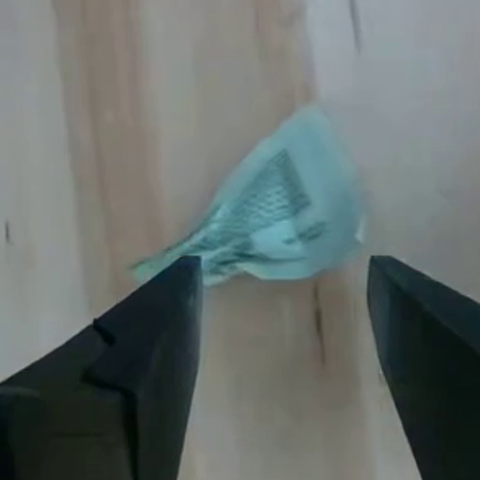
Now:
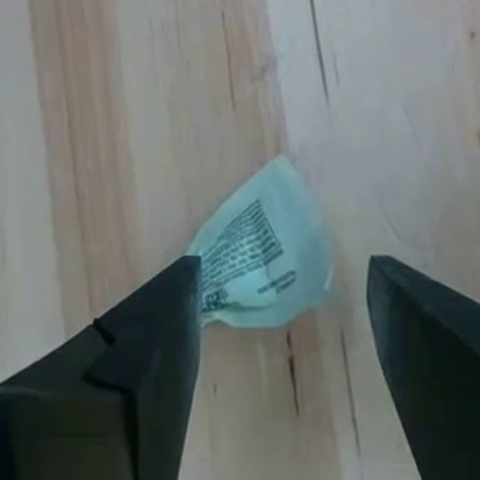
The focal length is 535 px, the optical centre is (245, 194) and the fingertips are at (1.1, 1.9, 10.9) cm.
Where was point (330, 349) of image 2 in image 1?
[360, 301]
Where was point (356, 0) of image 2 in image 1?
out of view
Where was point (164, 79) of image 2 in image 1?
[188, 27]
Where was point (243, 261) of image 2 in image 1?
[270, 211]
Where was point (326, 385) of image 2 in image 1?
[354, 338]
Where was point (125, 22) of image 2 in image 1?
out of view
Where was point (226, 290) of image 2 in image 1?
[252, 241]
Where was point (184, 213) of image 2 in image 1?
[208, 163]
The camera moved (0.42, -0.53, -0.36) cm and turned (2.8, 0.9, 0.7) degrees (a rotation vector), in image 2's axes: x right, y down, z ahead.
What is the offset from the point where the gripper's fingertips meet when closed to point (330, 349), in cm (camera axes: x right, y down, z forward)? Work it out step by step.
Same point in image 1: (360, 301)
Lens distortion: small
Corrected for the turn = (360, 301) rotated by (-2.8, -0.9, -0.7) degrees = (354, 327)
Parallax in x = 354 − 330 = 24 px
Pixels from centre = 354 − 245 = 109 px
Depth = (focal length × move right − pixels from centre × move ahead) / parallax = (535 × 0.42 − 109 × (-0.36)) / 24 = (224.7 − (-39.24)) / 24 = 263.94 / 24 = 11.0 cm
Right of the camera = (x − centre x) × depth / focal length = (330 − 245) × 11.0 / 535 = 1.7 cm
Down from the camera = (y − centre y) × depth / focal length = (349 − 194) × 11.0 / 535 = 3.2 cm
From the fingertips = (right, down, depth) − fingertips = (1.7, 3.2, 11.0) − (1.1, 1.9, 10.9) = (0.6, 1.3, 0.1) cm
Between the fingers? maybe
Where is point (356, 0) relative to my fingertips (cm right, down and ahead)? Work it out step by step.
Same point in image 1: out of view, so can't triangulate
Depth by eye ≈ 12.4 cm
Right of the camera = (x − centre x) × depth / focal length = (356 − 245) × 12.4 / 535 = 2.6 cm
Down from the camera = (y − centre y) × depth / focal length = (0 − 194) × 12.4 / 535 = -4.5 cm
From the fingertips = (right, down, depth) − fingertips = (2.6, -4.5, 12.4) − (1.1, 1.9, 10.9) = (1.5, -6.4, 1.5) cm
Between the fingers? no
